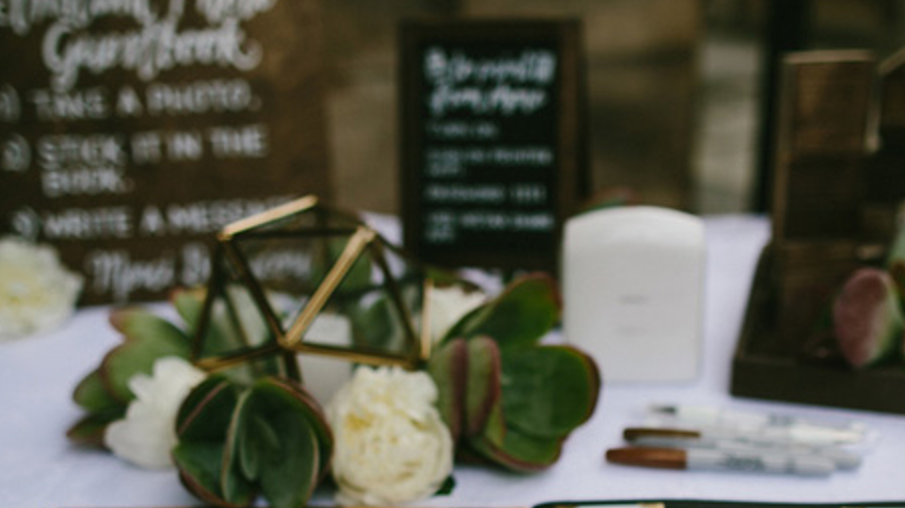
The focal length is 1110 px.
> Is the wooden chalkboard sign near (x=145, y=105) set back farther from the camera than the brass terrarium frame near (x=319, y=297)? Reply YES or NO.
YES
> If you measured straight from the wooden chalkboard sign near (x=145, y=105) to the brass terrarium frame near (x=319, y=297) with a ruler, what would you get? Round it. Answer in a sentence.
Measured point to point, the wooden chalkboard sign near (x=145, y=105) and the brass terrarium frame near (x=319, y=297) are 14 inches apart.
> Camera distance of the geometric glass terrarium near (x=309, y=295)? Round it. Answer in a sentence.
The depth of the geometric glass terrarium near (x=309, y=295) is 24 inches.
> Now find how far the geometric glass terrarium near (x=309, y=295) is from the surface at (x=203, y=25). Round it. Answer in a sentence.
The 3D distance between the surface at (x=203, y=25) and the geometric glass terrarium near (x=309, y=295) comes to 14 inches.
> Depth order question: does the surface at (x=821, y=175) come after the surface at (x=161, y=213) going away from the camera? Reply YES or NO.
NO
